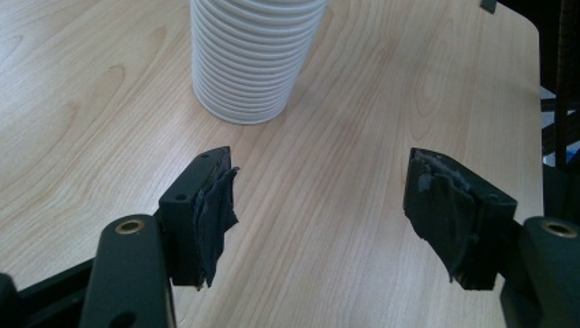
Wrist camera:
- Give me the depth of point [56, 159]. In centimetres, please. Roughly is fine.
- 17 centimeters
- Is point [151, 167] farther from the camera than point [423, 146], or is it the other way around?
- point [423, 146]
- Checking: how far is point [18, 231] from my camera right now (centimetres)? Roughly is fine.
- 15 centimeters
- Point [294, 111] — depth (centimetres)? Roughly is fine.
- 23 centimeters
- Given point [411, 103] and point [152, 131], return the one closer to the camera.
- point [152, 131]
